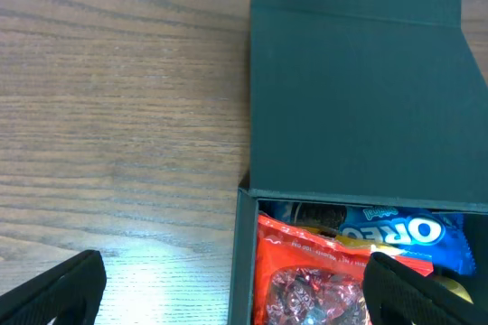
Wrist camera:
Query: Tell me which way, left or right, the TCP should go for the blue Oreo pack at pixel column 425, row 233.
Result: Right.
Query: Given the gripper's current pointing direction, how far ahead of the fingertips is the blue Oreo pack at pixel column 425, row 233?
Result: 113 millimetres.
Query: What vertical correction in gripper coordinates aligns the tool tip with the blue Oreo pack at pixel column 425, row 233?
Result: 80 millimetres down.
